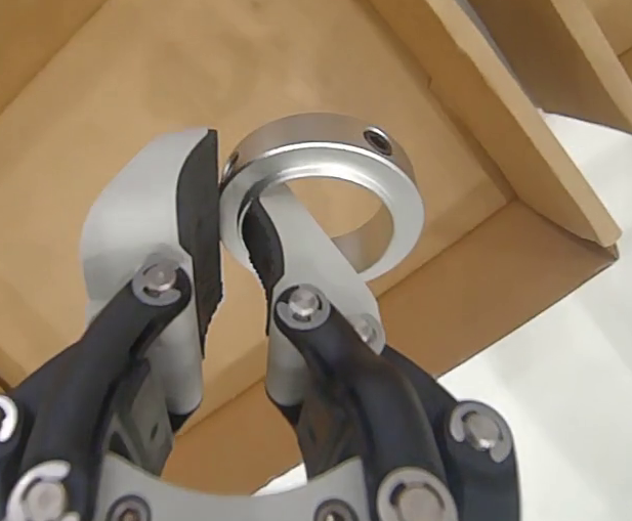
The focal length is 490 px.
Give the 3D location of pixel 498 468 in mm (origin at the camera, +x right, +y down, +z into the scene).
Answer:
(26, 29, 79)

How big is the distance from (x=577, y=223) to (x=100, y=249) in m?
0.179

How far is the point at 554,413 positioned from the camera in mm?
313

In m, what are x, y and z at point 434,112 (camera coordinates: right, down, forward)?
(0.056, -0.069, 0.231)

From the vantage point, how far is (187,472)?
27.6 cm

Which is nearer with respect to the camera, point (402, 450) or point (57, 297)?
point (402, 450)

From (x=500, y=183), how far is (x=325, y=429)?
0.193 meters

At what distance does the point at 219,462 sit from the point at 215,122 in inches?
6.88

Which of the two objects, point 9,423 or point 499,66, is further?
point 499,66

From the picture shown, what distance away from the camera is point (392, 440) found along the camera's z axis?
0.075 metres

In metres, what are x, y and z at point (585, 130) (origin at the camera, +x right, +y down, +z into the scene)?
(0.129, -0.062, 0.246)

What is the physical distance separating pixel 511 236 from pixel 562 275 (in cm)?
3.6

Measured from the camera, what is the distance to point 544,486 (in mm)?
337

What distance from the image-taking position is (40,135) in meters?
0.223

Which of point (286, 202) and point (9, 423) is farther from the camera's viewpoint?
point (286, 202)

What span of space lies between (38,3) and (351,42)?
0.451ft

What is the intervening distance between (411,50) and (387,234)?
0.126 m

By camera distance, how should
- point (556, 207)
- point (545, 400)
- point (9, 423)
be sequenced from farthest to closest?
point (545, 400) → point (556, 207) → point (9, 423)

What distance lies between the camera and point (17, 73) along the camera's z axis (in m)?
0.200

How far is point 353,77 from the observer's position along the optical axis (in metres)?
0.221

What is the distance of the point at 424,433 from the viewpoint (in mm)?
77

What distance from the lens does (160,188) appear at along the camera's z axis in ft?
0.295

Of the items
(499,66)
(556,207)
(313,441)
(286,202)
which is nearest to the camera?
(313,441)
